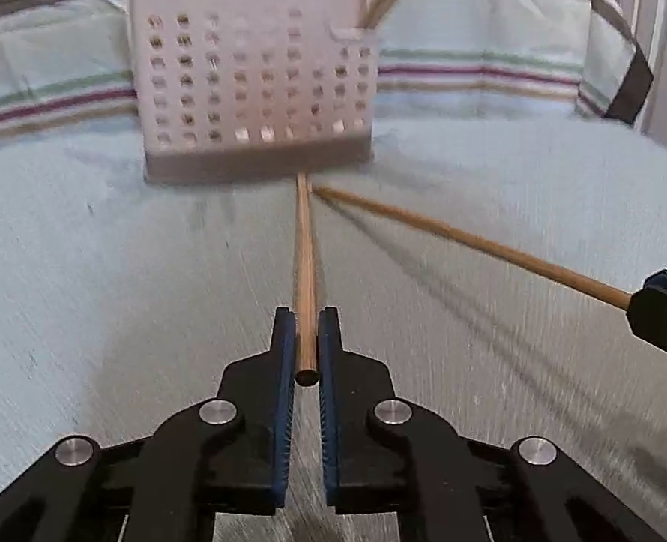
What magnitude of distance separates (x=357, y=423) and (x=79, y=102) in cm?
52.2

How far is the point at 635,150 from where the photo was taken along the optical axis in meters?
0.442

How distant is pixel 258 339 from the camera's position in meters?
0.203

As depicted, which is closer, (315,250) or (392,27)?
(315,250)

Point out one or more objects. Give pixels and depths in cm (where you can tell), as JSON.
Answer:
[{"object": "white perforated utensil holder", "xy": [255, 85], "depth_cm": 29.7}, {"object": "chopstick", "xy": [305, 265]}]

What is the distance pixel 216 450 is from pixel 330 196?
0.248 m

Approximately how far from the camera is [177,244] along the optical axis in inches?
10.11

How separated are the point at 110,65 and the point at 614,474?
55.6 centimetres

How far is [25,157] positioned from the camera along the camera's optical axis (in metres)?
0.343

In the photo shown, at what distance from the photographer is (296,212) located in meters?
0.292

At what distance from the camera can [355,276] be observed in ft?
0.795

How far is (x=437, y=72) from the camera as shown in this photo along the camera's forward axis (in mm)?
532

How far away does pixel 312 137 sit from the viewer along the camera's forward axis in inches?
13.27

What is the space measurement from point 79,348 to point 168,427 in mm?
139

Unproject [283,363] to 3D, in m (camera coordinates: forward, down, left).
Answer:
(0.098, 0.020, 0.011)

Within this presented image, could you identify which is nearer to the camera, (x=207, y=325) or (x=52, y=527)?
(x=52, y=527)

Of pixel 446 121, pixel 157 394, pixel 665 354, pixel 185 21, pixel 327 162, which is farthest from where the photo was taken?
pixel 446 121

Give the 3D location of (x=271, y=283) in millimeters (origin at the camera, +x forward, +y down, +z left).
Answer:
(235, 7, 31)
